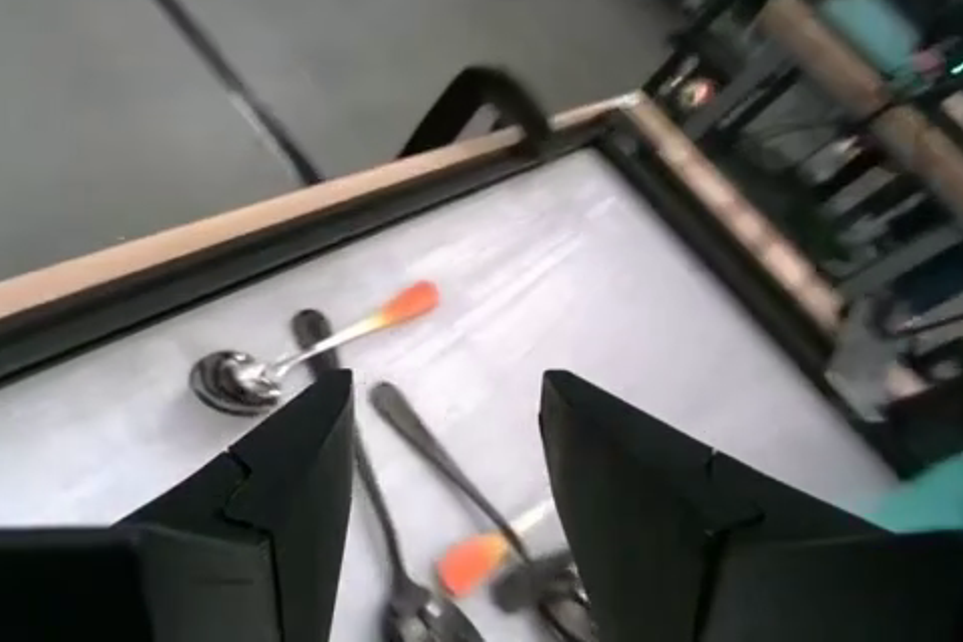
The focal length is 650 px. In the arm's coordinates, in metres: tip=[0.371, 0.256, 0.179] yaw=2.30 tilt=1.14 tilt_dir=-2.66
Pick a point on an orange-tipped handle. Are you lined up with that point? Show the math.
Orange-tipped handle: at (415, 300)
Spot straight below the gripper: (182, 637)
Gap right in the image ≈ 0.090 m
Gap up in the image ≈ 0.182 m
Image right, in the arm's axes = (cos(yaw), sin(yaw)) = (cos(2.30), sin(2.30)) = (-0.666, 0.746)
Image up, in the arm's axes = (-sin(yaw), cos(yaw)) = (-0.746, -0.666)
Move = gap right * image right + gap up * image up = 0.090 * (-0.666, 0.746) + 0.182 * (-0.746, -0.666) = (-0.196, -0.054) m
Goal = tip + move = (0.371, 0.256) + (-0.196, -0.054) = (0.175, 0.202) m
Length of the move = sqrt((-0.196)^2 + (-0.054)^2) = 0.203 m
Lined up (within 0.02 m)? 0.203 >= 0.02, so no
